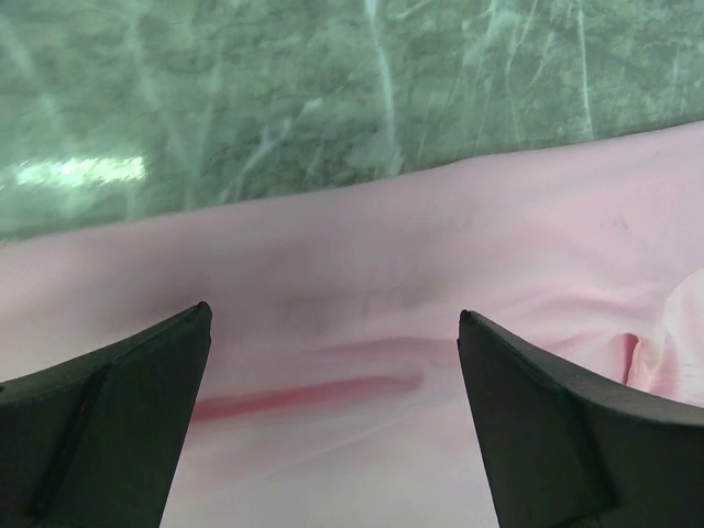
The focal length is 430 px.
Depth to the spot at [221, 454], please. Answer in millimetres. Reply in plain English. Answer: Looking through the camera, the spot at [221, 454] is about 186mm away.
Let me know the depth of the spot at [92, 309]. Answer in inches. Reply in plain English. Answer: The spot at [92, 309] appears at a camera distance of 6.2in.
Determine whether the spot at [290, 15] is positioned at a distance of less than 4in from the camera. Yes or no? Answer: No.
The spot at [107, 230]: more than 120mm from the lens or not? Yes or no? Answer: Yes.
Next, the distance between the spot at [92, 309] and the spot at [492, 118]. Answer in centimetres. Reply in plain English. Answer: distance from the spot at [92, 309] to the spot at [492, 118] is roughly 18.7cm
